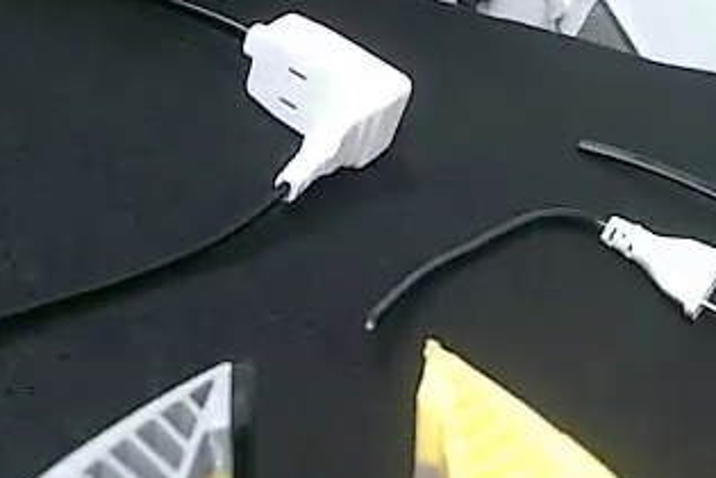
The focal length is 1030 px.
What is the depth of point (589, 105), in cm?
40.0
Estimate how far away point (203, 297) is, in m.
0.258
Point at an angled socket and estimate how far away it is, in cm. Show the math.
Pixel: (326, 92)
Edge pixels: (306, 17), (354, 169)
Size in the image = sqrt((354 - 306)^2 + (169 - 17)^2) = 159 px
Real size ≈ 5.2 cm
Distance = focal length * real size / size in the image = 1030 * 5.2 / 159 = 33.7 cm
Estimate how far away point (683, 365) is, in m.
0.298
